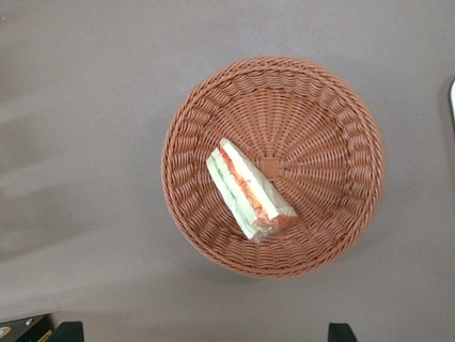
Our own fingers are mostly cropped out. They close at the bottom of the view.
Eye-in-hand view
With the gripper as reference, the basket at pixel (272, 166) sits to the right.
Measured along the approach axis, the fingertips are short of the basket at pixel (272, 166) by 43.0cm.
